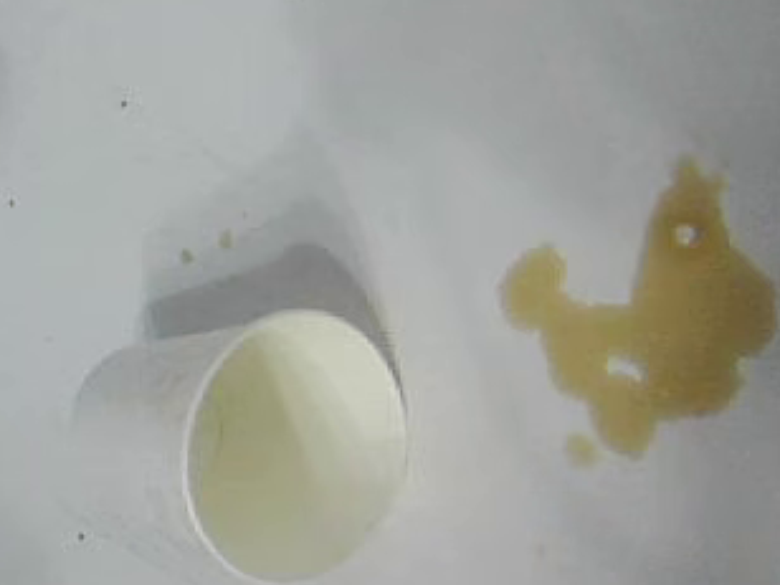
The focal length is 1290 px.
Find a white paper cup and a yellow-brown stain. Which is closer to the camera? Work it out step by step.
White paper cup: pixel (244, 446), depth ≈ 40.2 cm
Yellow-brown stain: pixel (649, 360), depth ≈ 29.5 cm
Compare the depths: 29.5 < 40.2
Answer: yellow-brown stain
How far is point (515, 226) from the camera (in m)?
0.317
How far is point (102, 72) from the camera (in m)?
0.435
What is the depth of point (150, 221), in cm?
42.5
